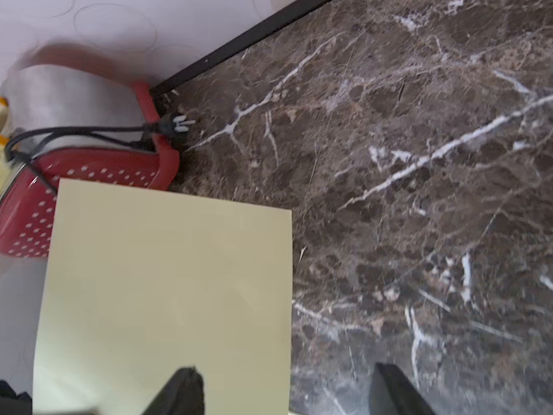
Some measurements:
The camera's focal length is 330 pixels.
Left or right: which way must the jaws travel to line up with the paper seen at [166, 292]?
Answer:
Left
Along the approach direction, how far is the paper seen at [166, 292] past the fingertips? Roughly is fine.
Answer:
Approx. 12 cm
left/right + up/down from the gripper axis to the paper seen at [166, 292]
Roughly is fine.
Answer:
9 cm left, 8 cm down
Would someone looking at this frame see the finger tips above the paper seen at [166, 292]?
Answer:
No
